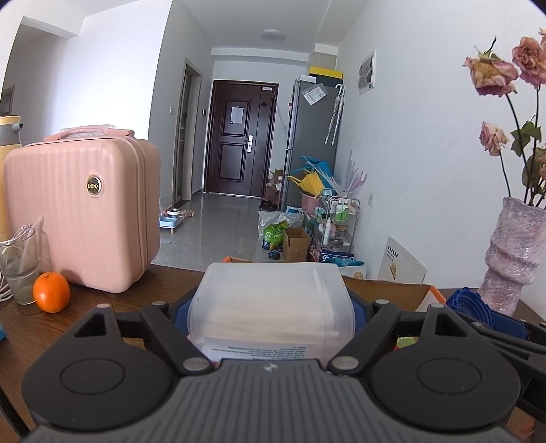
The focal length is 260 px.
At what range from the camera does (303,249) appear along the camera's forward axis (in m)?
2.125

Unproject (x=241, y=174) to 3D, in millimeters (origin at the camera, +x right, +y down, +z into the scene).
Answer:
(-545, -946, 4543)

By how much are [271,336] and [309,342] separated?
0.054 feet

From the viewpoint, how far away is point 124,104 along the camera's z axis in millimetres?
2102

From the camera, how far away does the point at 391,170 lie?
1393mm

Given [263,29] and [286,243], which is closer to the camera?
[286,243]

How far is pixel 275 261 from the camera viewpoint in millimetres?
2277

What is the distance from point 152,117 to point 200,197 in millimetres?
2026

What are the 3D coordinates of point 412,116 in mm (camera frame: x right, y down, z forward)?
(754, -593, 1120)

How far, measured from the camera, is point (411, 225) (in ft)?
3.679

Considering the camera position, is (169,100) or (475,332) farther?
(169,100)

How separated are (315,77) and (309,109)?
15.79 inches

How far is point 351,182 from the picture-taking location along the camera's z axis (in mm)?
2114

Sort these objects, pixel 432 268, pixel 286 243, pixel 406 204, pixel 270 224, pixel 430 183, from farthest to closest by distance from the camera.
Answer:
pixel 270 224 → pixel 286 243 → pixel 406 204 → pixel 430 183 → pixel 432 268

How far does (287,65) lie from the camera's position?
12.634ft

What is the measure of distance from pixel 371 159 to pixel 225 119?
3290 mm

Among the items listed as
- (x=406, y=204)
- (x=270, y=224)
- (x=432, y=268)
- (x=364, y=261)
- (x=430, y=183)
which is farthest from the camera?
(x=270, y=224)

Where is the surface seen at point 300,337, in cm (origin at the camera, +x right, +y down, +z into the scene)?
(1.2, 4.7, 10.2)

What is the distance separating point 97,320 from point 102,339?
2.2 centimetres

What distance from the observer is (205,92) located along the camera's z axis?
3.816 meters

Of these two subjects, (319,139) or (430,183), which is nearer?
(430,183)

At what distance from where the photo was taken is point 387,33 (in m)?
1.300

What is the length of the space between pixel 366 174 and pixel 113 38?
3011 millimetres
